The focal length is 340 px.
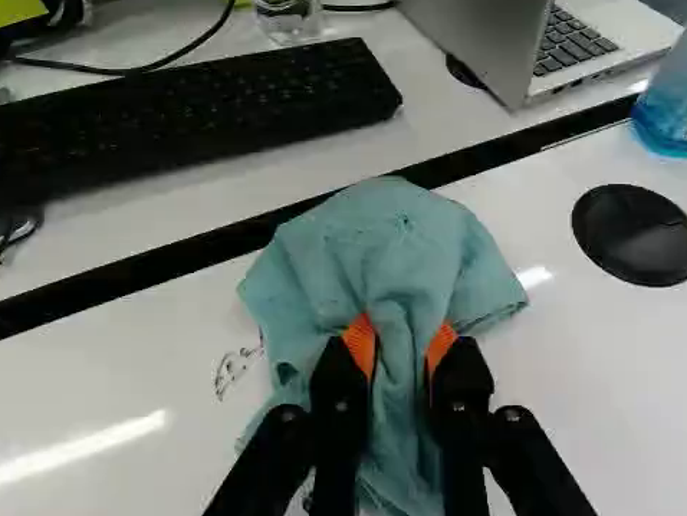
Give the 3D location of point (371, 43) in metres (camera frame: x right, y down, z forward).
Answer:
(0.030, -0.223, 0.363)

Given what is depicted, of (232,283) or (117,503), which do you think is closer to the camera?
(117,503)

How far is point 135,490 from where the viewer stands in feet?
0.61

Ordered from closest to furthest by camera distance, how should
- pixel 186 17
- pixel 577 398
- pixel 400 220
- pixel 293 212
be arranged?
1. pixel 400 220
2. pixel 577 398
3. pixel 293 212
4. pixel 186 17

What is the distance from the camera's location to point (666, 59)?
22.3 centimetres

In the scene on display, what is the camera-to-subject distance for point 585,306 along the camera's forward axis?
0.650 feet

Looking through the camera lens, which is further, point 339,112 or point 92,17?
point 92,17

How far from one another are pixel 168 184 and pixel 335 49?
191 mm

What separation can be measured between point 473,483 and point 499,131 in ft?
0.89

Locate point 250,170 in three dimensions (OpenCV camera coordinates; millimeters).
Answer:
(-72, -70, 290)

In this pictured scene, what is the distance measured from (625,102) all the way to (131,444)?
457mm

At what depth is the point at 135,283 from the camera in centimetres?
26.7

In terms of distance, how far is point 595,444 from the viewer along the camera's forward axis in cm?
16.0

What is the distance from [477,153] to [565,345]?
169 millimetres

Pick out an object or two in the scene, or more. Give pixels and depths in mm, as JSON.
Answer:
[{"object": "black keyboard", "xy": [155, 112], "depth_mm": 296}, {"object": "soft green cloth towel", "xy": [384, 258], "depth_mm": 141}, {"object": "flat black disc", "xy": [638, 235], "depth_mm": 215}]

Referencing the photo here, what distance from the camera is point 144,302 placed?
0.25m

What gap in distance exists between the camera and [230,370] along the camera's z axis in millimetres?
213

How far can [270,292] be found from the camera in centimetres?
19.2
